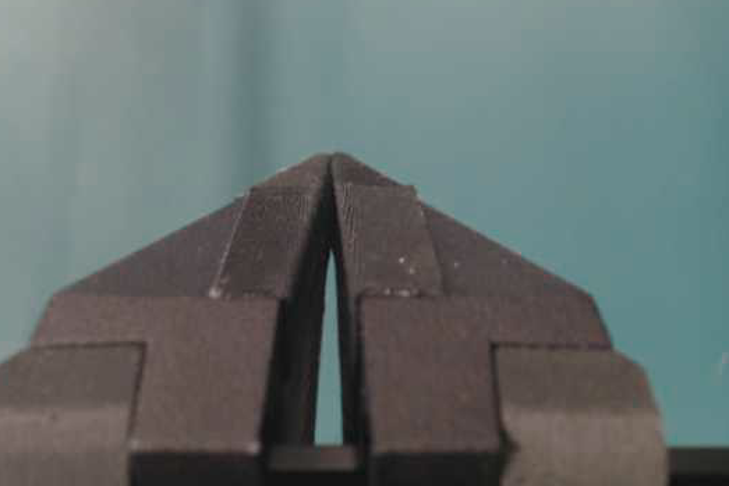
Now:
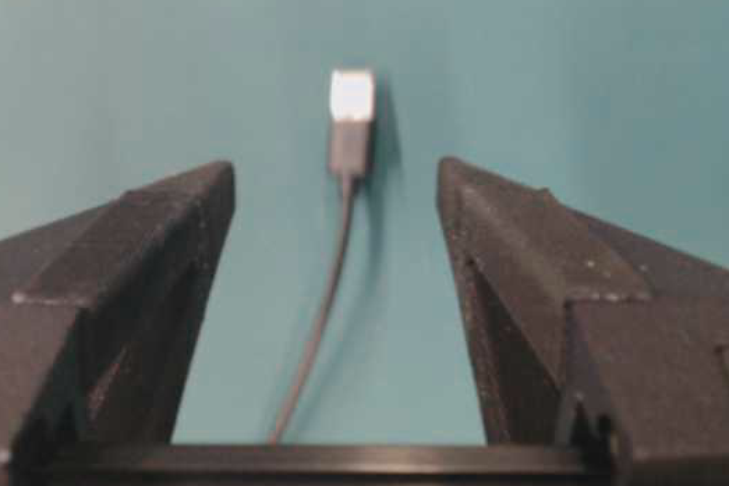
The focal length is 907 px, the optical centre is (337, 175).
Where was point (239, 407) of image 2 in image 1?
out of view
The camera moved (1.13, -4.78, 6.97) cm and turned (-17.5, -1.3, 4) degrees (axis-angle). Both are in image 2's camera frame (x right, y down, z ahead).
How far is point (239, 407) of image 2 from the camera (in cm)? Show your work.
Match in image 1: out of view, so can't triangulate
Depth ≈ 27.8 cm
